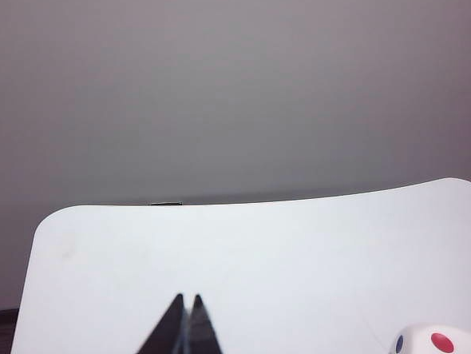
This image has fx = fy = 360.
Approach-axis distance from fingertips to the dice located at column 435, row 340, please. ~11.3 centimeters
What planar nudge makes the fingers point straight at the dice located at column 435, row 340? 17.1 centimeters right and 17.3 centimeters down
